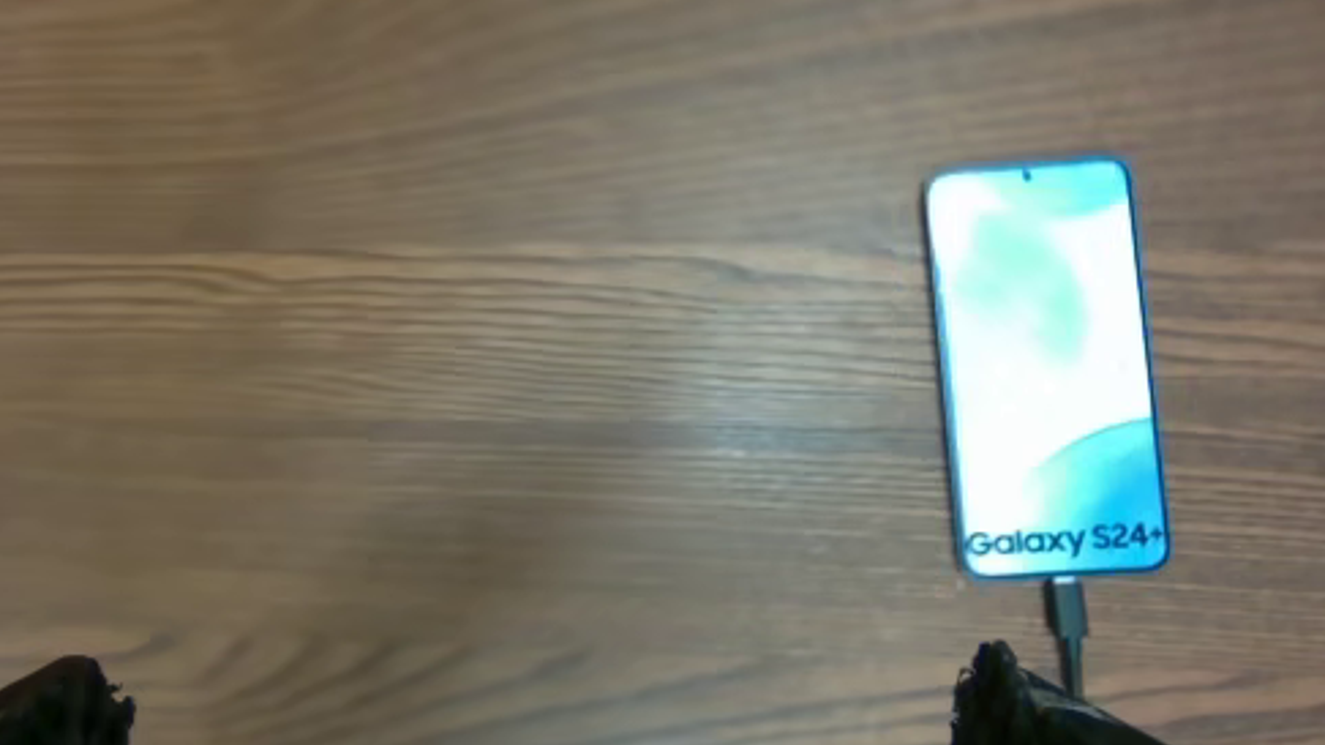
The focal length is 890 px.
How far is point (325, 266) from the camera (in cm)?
37.8
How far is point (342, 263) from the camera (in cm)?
37.7
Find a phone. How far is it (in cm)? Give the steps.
Pixel: (1029, 225)
Opposite edges: (1023, 165), (1066, 574)
Size in the image = √((1066 − 1023)² + (574 − 165)²) = 411 px
Real size ≈ 15.8 cm
Depth = focal length × real size / size in the image = 890 × 15.8 / 411 = 34.2 cm
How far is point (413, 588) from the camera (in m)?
0.367
